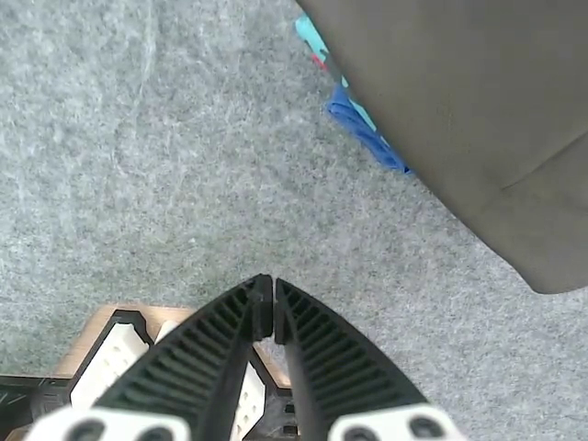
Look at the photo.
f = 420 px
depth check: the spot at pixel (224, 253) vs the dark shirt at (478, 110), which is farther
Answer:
spot at pixel (224, 253)
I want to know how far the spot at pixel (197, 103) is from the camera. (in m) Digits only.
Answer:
0.199
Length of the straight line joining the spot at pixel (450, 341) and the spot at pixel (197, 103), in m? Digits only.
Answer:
0.196
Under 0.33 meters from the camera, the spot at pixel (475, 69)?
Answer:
Yes.
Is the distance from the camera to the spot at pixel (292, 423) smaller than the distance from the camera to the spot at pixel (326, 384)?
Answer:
No.
